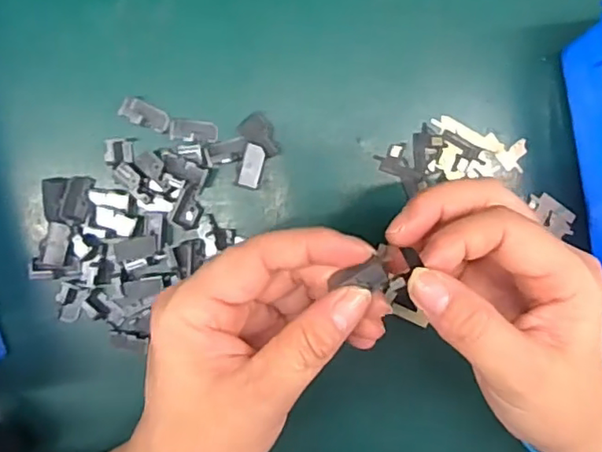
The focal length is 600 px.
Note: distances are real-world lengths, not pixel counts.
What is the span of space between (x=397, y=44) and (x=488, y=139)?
0.067 metres

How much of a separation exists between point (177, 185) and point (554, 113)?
19.5 centimetres

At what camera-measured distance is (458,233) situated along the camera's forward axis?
0.211 metres

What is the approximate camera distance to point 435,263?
209 mm

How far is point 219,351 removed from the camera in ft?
0.707

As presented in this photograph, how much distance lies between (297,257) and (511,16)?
7.13 inches

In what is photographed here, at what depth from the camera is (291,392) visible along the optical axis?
8.24 inches

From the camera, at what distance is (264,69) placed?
305mm

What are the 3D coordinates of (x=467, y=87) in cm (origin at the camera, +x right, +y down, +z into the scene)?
(8.6, -7.1, 30.2)

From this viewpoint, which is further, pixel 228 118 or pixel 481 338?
pixel 228 118

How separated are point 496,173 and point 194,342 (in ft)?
0.590

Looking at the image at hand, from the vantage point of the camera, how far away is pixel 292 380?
20.8cm

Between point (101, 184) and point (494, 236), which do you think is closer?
point (494, 236)

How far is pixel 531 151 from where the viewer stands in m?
0.303

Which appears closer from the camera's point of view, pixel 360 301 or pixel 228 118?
pixel 360 301

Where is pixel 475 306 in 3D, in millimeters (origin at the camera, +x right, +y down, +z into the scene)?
(61, 28, 202)

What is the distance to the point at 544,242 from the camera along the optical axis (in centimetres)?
20.8

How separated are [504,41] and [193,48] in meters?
0.156

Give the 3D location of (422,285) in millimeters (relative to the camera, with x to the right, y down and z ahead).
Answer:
(43, 21, 207)

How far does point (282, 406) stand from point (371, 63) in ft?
0.586

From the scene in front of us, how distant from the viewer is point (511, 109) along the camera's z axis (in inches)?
11.88
